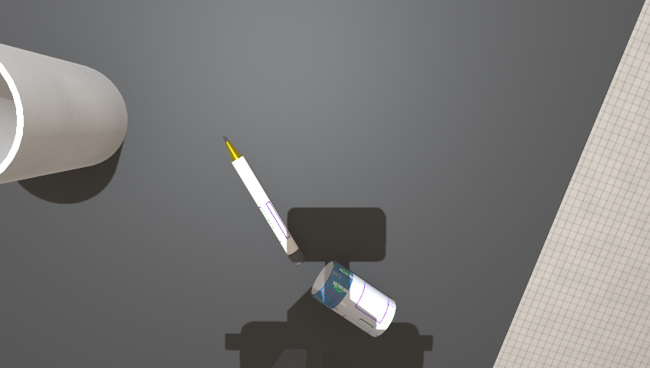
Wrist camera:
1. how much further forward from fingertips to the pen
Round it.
Around 19 centimeters.
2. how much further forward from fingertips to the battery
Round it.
Around 16 centimeters.
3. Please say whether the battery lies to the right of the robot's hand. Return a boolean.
True
